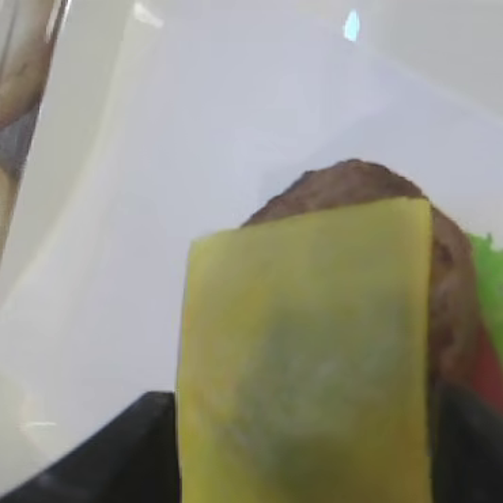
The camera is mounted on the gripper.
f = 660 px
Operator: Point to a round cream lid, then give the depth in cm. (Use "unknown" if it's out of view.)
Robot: unknown
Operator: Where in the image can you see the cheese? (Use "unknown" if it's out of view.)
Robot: (x=305, y=394)
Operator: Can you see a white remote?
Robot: nope
